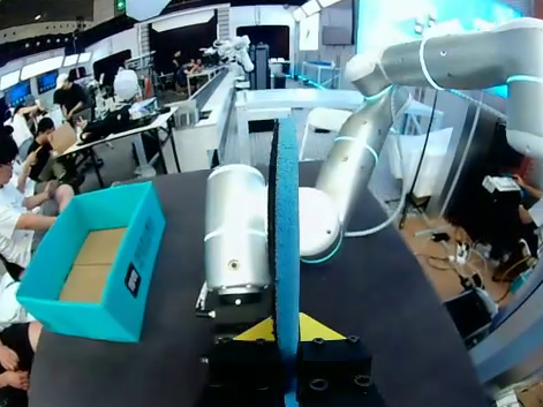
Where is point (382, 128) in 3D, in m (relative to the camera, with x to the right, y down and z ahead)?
(0.222, -0.157, 0.446)

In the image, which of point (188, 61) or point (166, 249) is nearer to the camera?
point (166, 249)

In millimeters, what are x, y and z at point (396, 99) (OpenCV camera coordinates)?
(264, -232, 447)

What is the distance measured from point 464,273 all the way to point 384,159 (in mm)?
1290

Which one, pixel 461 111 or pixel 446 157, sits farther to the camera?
pixel 446 157

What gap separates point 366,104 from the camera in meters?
0.471

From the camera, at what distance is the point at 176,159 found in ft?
7.628

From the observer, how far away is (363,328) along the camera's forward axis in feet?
1.295

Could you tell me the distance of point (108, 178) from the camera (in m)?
2.556

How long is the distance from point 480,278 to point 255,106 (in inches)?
84.10

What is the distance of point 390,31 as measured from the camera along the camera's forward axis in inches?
40.65

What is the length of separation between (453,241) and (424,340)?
1675 millimetres

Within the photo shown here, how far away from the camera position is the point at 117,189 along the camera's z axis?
0.576 m

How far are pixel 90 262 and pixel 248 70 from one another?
10.186 feet

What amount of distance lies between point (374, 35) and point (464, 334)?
5.303ft

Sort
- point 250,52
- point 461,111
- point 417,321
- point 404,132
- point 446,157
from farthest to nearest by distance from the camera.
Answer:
point 250,52
point 404,132
point 446,157
point 461,111
point 417,321

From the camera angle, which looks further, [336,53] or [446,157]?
[336,53]

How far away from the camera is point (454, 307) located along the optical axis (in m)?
0.763

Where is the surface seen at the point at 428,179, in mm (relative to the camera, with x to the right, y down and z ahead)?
(1264, -219, 1683)

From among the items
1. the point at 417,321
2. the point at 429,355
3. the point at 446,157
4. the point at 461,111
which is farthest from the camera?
the point at 446,157

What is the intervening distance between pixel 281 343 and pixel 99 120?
2.319 metres

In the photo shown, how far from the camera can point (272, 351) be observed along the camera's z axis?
7.7cm

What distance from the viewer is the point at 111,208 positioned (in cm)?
60.4
